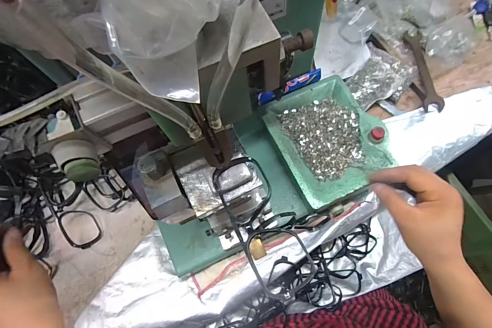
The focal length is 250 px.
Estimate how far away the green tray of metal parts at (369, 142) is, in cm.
40.8
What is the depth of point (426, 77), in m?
0.544
